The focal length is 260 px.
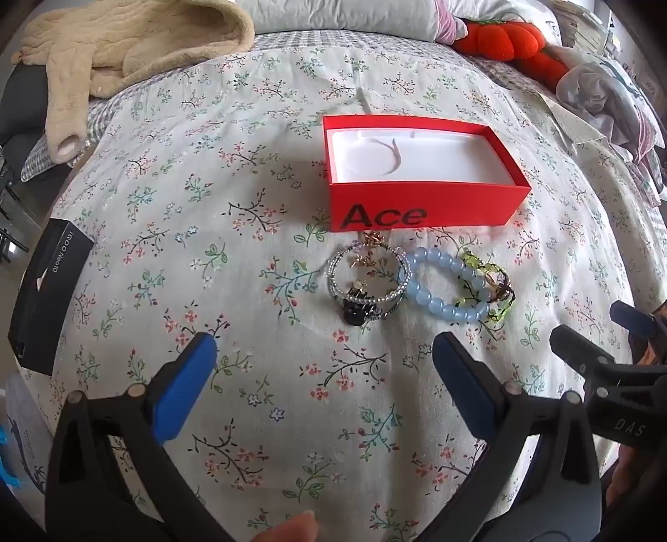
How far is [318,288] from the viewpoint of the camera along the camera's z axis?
0.638 ft

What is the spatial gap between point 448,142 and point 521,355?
0.206 m

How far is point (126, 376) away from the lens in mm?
150

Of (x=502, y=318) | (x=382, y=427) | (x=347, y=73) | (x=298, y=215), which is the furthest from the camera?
(x=347, y=73)

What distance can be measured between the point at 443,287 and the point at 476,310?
0.033m

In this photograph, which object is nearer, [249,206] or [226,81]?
[249,206]

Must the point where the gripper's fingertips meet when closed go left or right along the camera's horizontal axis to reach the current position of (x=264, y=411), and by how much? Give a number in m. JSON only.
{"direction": "left", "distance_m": 0.038}

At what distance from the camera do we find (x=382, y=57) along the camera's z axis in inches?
13.74

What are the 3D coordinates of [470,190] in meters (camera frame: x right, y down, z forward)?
(0.114, -0.056, 0.168)

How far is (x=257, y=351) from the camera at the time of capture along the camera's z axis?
0.170m

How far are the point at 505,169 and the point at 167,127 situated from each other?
0.472 metres

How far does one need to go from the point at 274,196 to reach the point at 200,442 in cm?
21.9

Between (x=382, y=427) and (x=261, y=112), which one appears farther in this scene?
(x=261, y=112)

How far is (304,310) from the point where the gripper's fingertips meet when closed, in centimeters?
5.7

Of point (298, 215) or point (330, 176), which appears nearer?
point (330, 176)

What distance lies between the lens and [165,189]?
0.805 feet

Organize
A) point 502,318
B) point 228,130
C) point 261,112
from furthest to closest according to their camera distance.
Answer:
1. point 261,112
2. point 228,130
3. point 502,318

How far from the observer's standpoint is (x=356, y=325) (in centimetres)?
18.1

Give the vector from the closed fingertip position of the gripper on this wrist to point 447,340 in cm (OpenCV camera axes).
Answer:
(5.4, -0.2, -3.4)

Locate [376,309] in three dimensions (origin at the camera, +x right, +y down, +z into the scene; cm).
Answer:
(4.0, 3.4, 18.5)

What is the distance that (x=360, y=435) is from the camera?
0.139 metres

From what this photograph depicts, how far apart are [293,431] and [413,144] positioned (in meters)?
0.256

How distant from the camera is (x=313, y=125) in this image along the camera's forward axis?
0.276 meters

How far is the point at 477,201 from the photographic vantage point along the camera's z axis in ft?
0.586

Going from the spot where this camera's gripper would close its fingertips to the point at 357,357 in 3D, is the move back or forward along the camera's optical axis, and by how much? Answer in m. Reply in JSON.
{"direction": "forward", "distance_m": 0.039}

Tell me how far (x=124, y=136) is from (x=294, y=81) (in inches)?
13.82

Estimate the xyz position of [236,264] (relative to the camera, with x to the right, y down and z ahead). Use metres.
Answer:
(-0.071, 0.001, 0.204)
